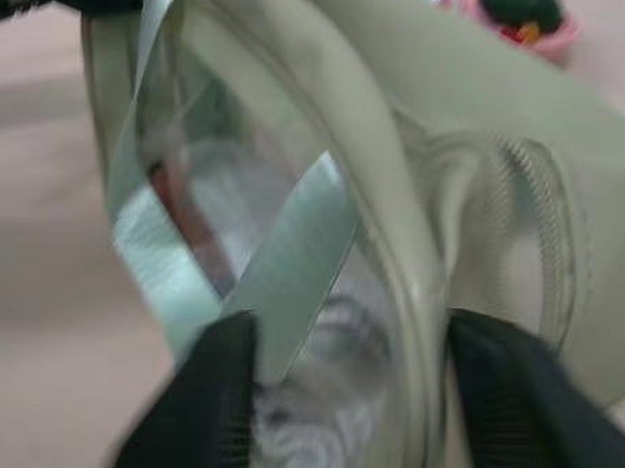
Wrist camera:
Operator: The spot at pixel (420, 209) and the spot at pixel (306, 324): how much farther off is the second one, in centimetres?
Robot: 2.4 centimeters
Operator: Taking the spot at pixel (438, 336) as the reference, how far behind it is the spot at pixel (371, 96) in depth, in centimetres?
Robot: 2.1 centimeters
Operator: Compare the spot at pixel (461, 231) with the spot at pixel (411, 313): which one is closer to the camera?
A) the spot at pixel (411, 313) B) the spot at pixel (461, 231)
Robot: A) the spot at pixel (411, 313)
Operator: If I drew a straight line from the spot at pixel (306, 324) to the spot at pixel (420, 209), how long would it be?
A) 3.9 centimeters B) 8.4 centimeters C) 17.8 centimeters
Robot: A) 3.9 centimeters
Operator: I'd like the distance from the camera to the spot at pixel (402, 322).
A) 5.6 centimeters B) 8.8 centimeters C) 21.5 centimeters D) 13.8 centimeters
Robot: B) 8.8 centimeters
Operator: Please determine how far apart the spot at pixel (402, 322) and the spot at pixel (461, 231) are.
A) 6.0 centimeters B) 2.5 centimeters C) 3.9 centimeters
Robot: C) 3.9 centimeters
